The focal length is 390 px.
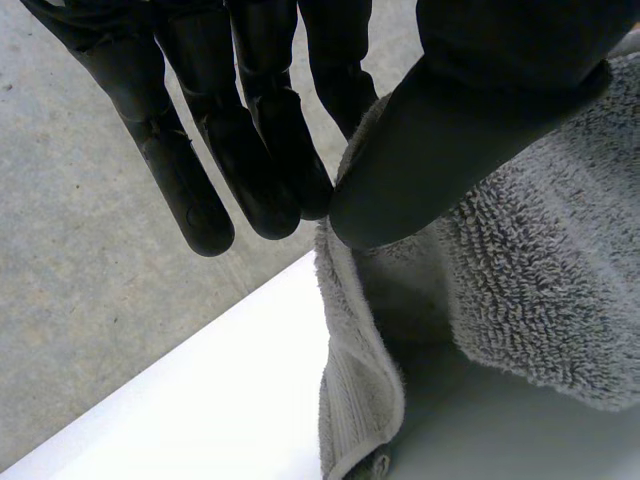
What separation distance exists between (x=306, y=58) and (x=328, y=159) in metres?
0.216

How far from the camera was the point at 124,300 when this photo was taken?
666 mm

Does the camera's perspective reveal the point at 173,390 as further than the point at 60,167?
No

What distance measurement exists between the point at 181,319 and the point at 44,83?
0.443 metres

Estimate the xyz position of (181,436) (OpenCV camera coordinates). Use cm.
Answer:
(-14.8, 20.6, 41.5)

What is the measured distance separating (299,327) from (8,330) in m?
0.457

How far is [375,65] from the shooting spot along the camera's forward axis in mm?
905

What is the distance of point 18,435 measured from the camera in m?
0.599

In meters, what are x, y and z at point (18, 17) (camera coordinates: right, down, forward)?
(-0.464, -0.347, 0.600)

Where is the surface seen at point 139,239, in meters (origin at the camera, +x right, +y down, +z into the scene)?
(-0.314, -0.007, 0.677)

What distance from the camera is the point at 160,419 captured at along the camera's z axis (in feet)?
1.565

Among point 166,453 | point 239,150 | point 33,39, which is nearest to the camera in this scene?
point 239,150

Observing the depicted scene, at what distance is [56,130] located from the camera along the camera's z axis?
0.622 metres

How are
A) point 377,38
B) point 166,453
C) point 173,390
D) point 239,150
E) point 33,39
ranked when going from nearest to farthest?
point 239,150, point 166,453, point 173,390, point 33,39, point 377,38

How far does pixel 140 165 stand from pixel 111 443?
0.434 m

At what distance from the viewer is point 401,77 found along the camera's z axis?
94.2 centimetres

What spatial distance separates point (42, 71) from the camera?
61.4 cm

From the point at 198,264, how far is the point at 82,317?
7.99 inches

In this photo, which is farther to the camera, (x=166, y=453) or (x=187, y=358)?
(x=187, y=358)

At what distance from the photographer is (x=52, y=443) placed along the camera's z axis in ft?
1.926

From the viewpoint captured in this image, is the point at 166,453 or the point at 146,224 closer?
the point at 166,453

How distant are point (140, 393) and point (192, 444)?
0.245 metres

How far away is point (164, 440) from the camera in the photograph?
425 mm
